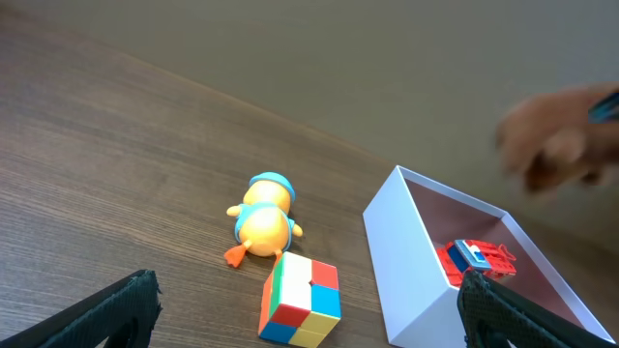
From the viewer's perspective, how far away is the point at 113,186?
0.991 ft

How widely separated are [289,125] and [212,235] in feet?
1.076

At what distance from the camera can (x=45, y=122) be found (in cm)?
33.2

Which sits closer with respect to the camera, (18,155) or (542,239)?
(18,155)

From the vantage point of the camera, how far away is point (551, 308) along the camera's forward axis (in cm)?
34.2

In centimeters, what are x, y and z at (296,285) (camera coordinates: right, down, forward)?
(-1.1, 8.4, 23.9)

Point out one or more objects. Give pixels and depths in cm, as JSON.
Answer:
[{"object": "cube", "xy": [302, 300], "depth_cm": 23.0}, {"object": "duck", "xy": [261, 217], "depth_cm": 29.4}]

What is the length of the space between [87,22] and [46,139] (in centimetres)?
32.0

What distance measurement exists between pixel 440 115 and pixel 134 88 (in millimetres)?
536

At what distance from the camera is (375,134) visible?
0.635m

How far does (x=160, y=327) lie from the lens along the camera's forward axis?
221 mm

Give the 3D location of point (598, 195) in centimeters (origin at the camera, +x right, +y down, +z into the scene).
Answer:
(66.7, 4.8, 72.1)

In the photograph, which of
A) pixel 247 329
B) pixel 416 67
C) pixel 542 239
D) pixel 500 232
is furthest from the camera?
pixel 542 239

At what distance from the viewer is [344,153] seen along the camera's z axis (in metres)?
0.595

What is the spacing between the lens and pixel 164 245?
0.905 ft

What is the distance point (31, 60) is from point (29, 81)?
6.0 cm

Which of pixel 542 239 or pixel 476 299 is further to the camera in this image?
pixel 542 239

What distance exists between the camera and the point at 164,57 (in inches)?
21.70
